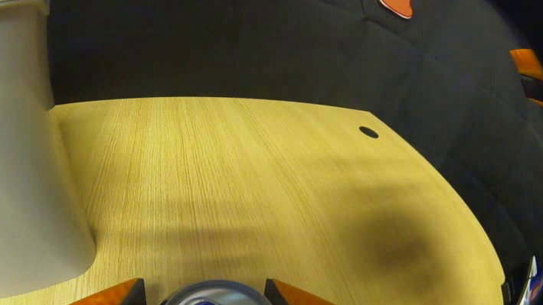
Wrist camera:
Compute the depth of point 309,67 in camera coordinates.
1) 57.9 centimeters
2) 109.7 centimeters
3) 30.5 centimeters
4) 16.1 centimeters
1) 57.9 centimeters
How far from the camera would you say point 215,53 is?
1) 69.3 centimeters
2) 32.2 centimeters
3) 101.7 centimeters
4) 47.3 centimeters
4) 47.3 centimeters
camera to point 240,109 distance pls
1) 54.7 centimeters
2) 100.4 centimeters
1) 54.7 centimeters
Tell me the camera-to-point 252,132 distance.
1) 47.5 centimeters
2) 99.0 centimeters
1) 47.5 centimeters
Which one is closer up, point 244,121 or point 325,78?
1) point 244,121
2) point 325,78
1) point 244,121
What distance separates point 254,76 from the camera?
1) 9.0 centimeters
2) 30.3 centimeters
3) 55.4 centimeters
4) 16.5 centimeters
3) 55.4 centimeters
